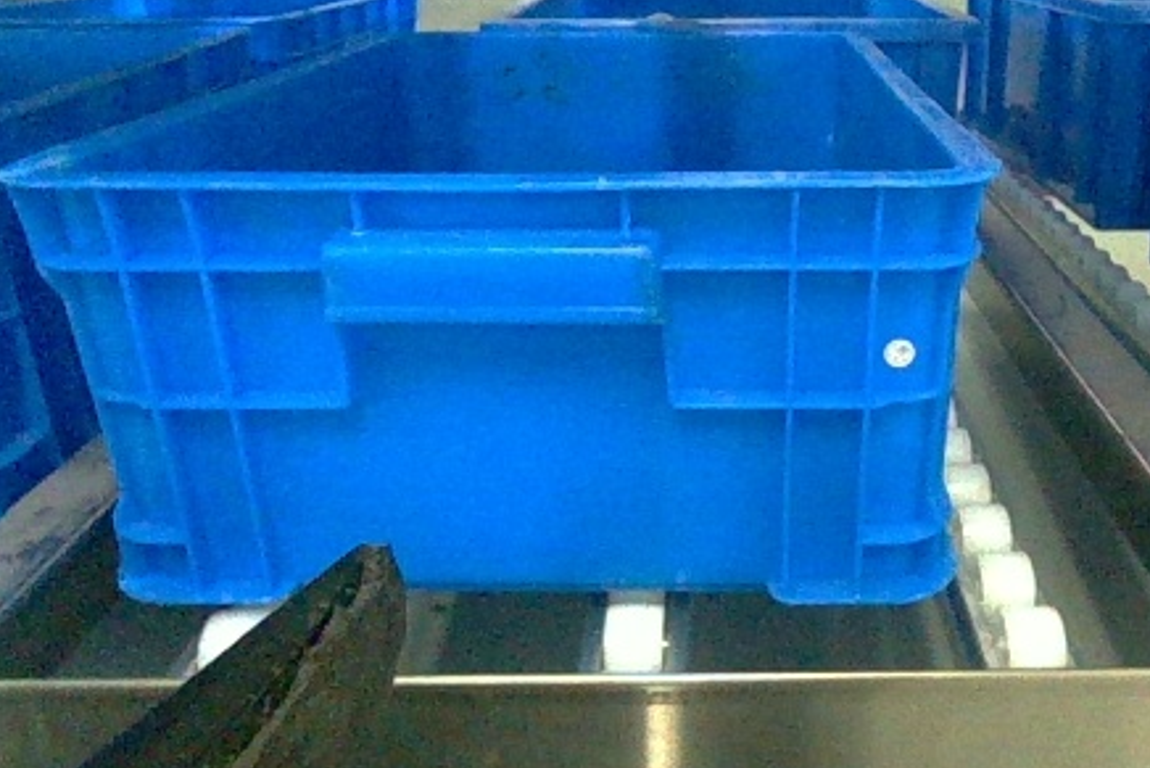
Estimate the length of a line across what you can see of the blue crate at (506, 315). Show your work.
Real size ≈ 29.2 cm
Endpoints: (75, 315), (956, 315)
Size in pixels = 956 - 75 = 881 px
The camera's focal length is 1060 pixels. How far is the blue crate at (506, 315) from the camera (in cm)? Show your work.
Depth = focal length · real size / size in pixels = 1060 · 29.2 / 881 = 35.1 cm
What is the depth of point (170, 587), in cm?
38.5
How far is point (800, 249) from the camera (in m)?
0.33
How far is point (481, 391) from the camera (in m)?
0.35
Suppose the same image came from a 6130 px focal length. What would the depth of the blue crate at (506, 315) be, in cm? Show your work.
Depth = focal length · real size / size in pixels = 6130 · 29.2 / 881 = 203.2 cm
